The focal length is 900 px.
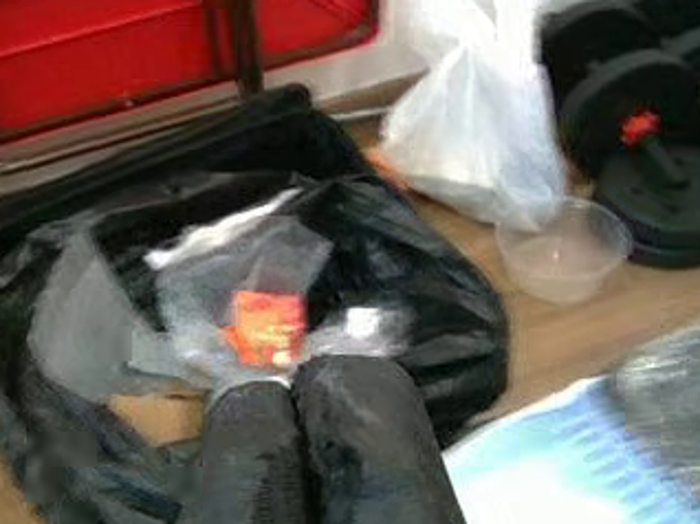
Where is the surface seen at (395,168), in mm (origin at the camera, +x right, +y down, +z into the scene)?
(63, -139, 1330)

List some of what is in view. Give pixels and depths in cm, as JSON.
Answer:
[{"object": "open black rubbish bag", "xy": [93, 335], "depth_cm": 87.7}]

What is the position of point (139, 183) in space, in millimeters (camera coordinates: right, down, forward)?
(-233, -88, 974)

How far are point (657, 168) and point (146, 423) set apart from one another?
778mm

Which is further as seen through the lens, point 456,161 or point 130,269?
point 456,161

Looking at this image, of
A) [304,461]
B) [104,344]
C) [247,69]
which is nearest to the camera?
[304,461]

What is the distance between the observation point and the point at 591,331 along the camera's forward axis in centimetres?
117.1

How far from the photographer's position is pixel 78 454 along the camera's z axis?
29.21 inches

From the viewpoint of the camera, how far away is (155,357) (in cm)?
94.2

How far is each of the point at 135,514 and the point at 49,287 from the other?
0.231 m

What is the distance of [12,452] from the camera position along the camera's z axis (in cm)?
77.4

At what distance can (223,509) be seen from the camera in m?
0.074

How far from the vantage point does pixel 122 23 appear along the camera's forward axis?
45.30 inches

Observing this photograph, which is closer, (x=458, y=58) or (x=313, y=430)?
(x=313, y=430)

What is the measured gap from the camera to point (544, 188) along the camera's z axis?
127.3 cm

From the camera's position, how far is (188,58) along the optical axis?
122.4 centimetres

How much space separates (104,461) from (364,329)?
30.1 cm

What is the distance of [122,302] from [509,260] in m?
0.558
